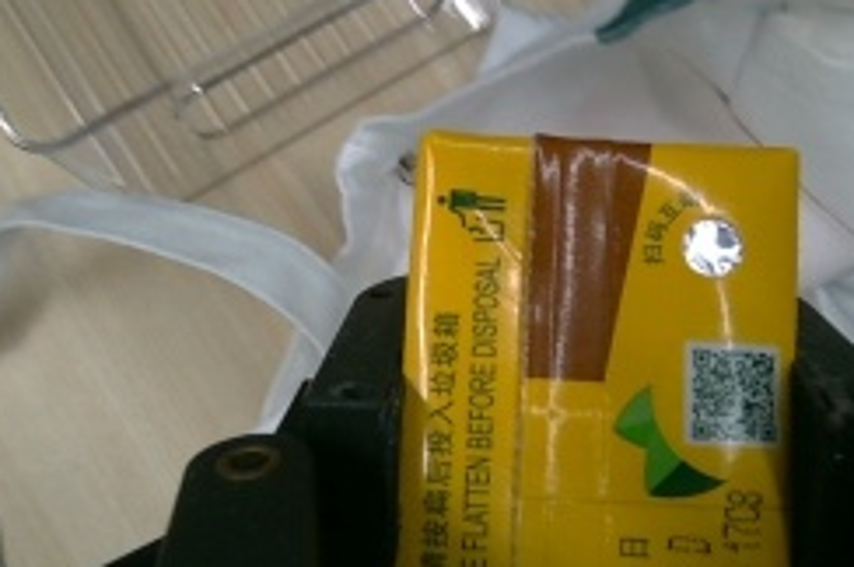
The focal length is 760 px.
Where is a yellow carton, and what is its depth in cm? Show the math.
Pixel: (600, 341)
Opposite edges: (408, 414), (786, 420)
Apparent size = √((786 - 408)² + (420 - 414)²) = 378 px
Physical size ≈ 3.9 cm
Depth = focal length × physical size / apparent size = 760 × 3.9 / 378 = 7.8 cm
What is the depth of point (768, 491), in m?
0.08
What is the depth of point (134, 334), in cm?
24.7
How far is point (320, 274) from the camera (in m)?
0.20
